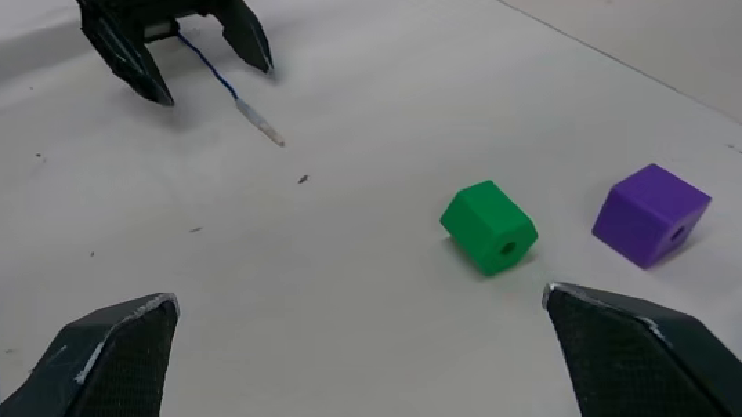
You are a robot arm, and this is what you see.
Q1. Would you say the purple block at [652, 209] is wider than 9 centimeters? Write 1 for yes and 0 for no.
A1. 0

